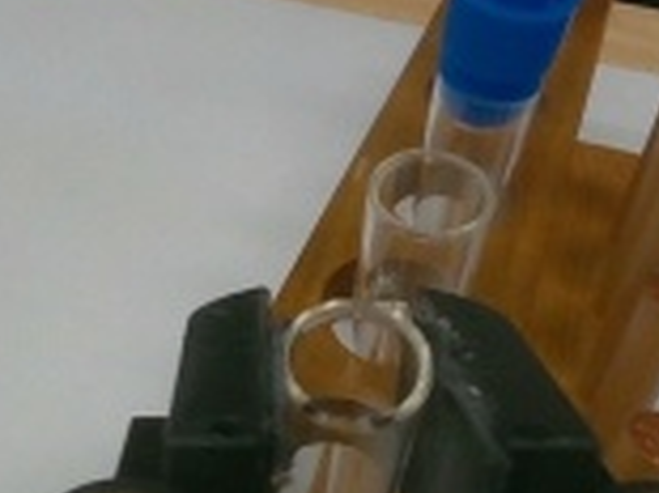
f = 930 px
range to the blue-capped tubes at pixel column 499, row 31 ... 11.9 cm
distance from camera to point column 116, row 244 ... 26.8 cm
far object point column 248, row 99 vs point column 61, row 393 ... Point column 248, row 99
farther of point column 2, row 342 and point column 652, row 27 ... Point column 652, row 27
